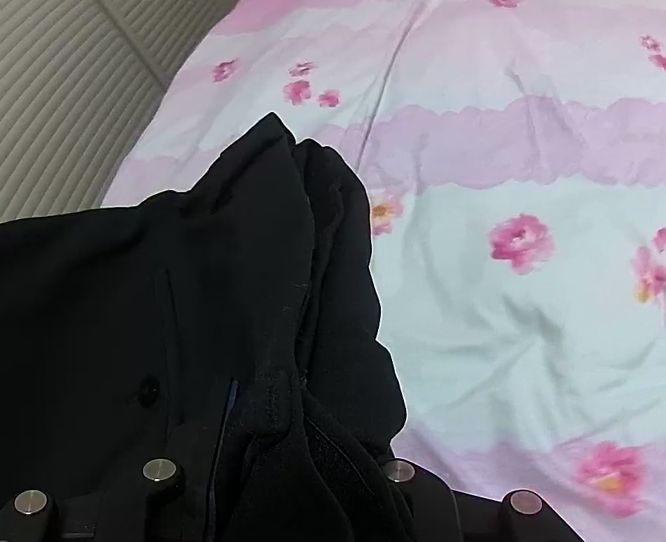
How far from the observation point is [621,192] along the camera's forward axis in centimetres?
37.1

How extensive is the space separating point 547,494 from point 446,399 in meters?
0.125

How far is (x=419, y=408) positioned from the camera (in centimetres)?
36.1

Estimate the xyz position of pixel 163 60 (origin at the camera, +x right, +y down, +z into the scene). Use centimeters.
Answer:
(-63.1, -82.3, 144.2)

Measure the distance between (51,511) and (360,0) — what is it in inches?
34.25

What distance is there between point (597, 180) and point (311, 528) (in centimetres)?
45.0

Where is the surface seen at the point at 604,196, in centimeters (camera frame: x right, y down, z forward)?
(28.2, -7.5, 37.7)

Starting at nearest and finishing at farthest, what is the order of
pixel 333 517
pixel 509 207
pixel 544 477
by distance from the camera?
pixel 333 517 < pixel 544 477 < pixel 509 207

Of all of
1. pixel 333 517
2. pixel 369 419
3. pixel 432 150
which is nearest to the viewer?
pixel 333 517

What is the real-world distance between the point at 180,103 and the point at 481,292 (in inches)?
24.91

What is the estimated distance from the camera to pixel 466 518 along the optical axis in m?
0.070

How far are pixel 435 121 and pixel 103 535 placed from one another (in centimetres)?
52.7

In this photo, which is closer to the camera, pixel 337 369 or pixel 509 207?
pixel 337 369

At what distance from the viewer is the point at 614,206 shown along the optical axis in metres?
0.369

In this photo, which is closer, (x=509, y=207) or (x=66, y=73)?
(x=509, y=207)

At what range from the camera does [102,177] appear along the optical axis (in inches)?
47.59

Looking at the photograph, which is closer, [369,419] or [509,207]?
[369,419]

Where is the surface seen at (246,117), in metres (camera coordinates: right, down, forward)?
(-0.126, -0.232, 0.613)

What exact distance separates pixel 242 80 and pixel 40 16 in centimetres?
84.1

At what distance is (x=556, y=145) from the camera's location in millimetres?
424

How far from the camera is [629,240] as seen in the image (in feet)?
1.144

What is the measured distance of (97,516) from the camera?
0.191 ft

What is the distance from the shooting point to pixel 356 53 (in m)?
0.606
